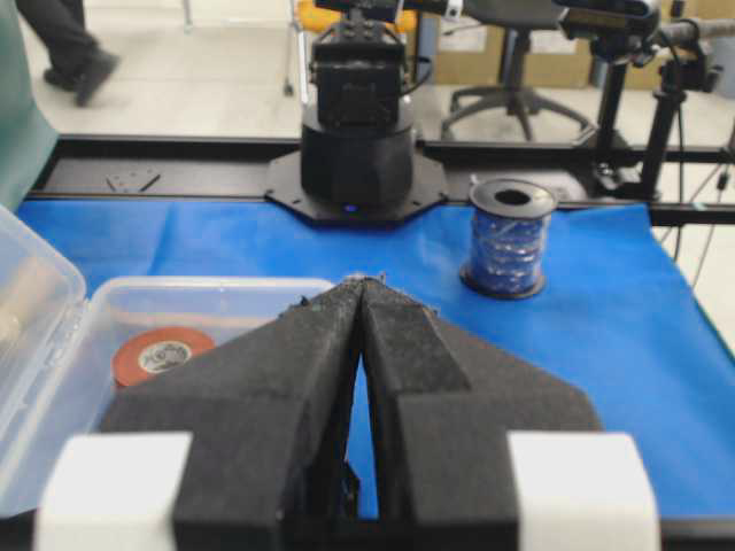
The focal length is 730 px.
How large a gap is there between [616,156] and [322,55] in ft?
1.394

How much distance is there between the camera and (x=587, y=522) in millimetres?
54

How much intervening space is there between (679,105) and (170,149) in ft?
1.914

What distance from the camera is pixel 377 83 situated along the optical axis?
678 millimetres

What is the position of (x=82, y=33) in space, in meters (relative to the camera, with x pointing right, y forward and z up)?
(-1.038, 2.774, 0.904)

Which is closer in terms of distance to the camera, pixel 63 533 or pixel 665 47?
pixel 63 533

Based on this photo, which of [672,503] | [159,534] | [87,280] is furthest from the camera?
[87,280]

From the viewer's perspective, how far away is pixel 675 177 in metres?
0.958

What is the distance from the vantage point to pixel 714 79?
2.599ft

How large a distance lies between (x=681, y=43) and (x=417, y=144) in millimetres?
304

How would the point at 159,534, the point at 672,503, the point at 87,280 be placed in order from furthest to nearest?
the point at 87,280, the point at 672,503, the point at 159,534

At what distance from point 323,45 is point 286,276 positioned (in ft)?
0.706

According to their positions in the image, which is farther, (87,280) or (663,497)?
(87,280)

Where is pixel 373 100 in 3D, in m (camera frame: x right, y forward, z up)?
(0.018, 0.686, 0.160)

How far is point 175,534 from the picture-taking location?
53 mm

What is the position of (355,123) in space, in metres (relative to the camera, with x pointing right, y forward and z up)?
(0.001, 0.700, 0.141)

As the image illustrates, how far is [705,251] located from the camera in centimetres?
237.1

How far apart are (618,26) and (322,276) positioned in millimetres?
365

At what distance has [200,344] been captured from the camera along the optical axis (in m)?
0.462

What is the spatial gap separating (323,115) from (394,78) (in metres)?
0.077

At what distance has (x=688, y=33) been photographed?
76.3 centimetres

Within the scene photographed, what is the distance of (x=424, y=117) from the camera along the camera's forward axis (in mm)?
2930
